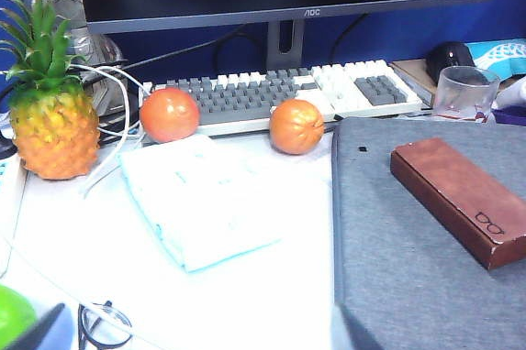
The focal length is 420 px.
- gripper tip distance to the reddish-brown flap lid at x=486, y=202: 15in
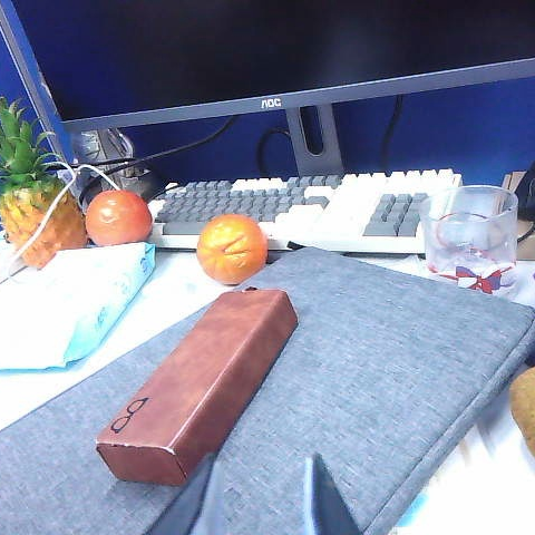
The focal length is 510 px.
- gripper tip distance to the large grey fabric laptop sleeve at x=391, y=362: 10in
